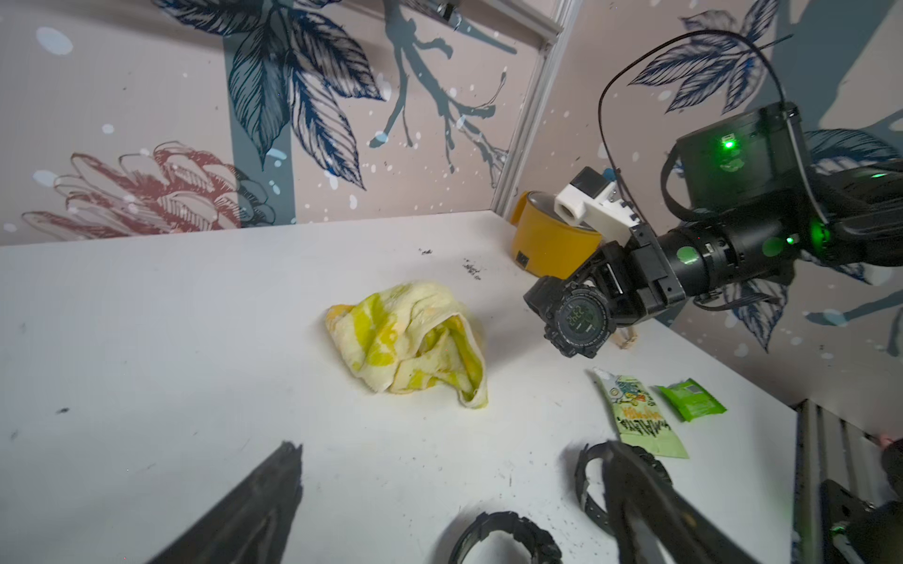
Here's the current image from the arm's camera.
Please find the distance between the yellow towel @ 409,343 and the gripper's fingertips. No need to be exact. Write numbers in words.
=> Twenty-six centimetres
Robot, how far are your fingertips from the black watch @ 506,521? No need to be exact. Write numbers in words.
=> Twenty centimetres
